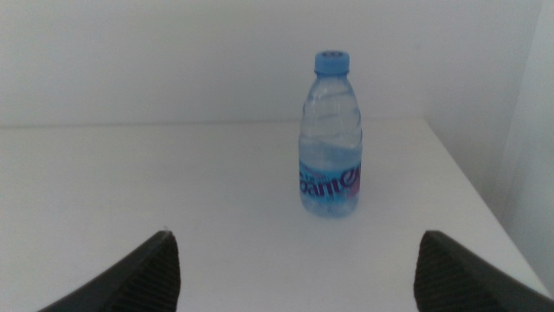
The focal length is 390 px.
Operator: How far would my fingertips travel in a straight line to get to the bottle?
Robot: 0.265 m
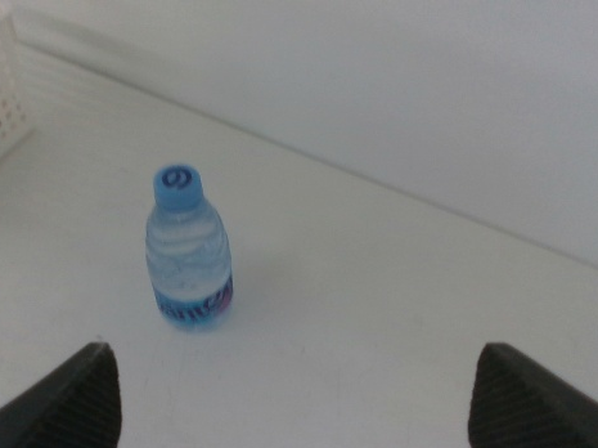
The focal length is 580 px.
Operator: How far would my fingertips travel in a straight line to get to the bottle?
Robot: 0.293 m
